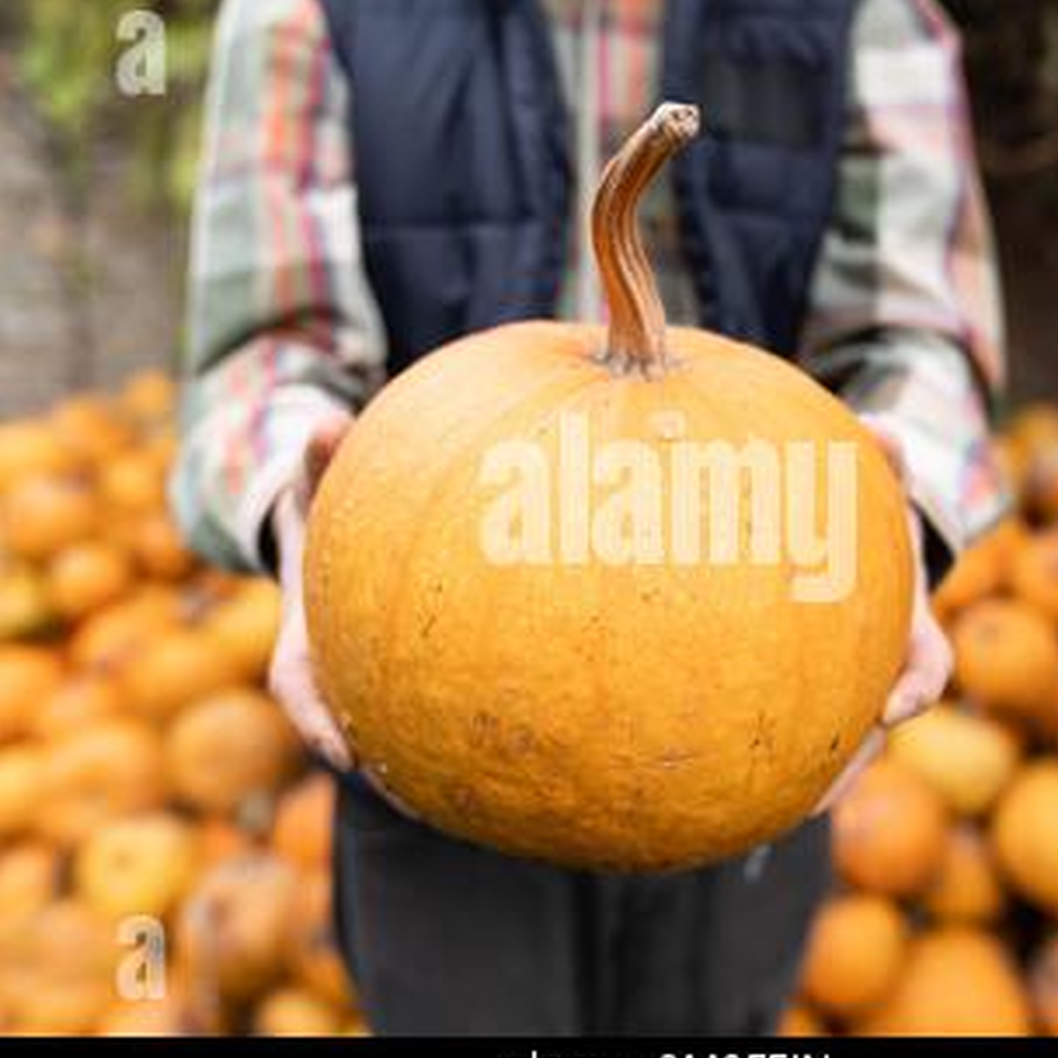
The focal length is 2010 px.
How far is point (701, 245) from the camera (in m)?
1.380
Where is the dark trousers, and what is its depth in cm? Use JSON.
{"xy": [565, 934], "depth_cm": 143.6}
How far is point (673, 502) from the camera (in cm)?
104.0
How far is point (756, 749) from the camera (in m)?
1.067
